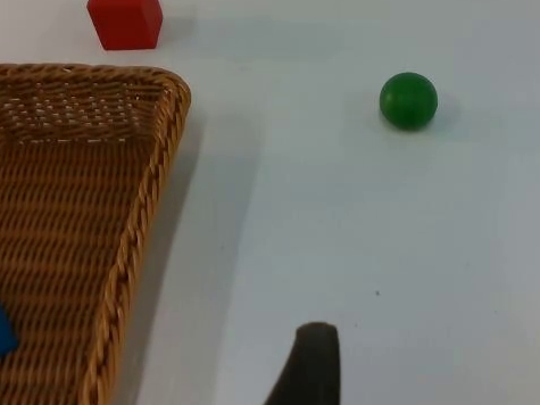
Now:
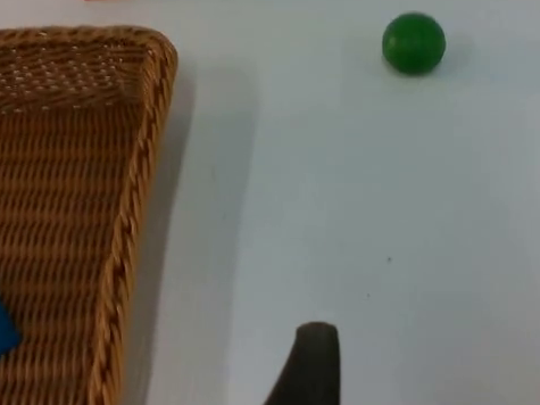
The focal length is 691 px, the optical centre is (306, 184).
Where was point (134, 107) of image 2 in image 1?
[145, 143]
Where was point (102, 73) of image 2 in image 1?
[119, 109]
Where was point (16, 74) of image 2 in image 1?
[38, 106]
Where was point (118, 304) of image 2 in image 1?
[119, 307]
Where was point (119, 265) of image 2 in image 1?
[123, 273]
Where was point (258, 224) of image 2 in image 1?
[254, 254]
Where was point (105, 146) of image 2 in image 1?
[115, 175]
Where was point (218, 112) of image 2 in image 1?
[223, 152]
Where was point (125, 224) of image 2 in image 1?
[132, 238]
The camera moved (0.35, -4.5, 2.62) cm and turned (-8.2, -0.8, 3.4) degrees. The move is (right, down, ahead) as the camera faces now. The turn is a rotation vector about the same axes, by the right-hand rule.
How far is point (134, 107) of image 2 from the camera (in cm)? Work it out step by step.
Match in image 1: (145, 143)
Lens distortion: small
With the camera's turn undone = (145, 143) rotated by (8.2, 0.8, -3.4) degrees = (147, 52)
Parallax in y = 52 - 107 = -55 px
Pixels from centre = 52 - 184 = -132 px
Depth = (focal length × move down - pixels from centre × move ahead) / parallax = (691 × (-4.5) - (-132) × 2.62) / (-55) = (-3109.5 - (-345.84)) / (-55) = -2763.66 / (-55) = 50.2 cm
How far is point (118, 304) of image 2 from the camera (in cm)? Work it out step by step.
Match in image 1: (119, 307)
Lens distortion: small
With the camera's turn undone = (119, 307) rotated by (8.2, 0.8, -3.4) degrees = (137, 217)
Parallax in y = 217 - 304 = -87 px
Pixels from centre = 217 - 184 = 33 px
Depth = (focal length × move down - pixels from centre × move ahead) / parallax = (691 × (-4.5) - 33 × 2.62) / (-87) = (-3109.5 - 86.46) / (-87) = -3195.96 / (-87) = 36.7 cm
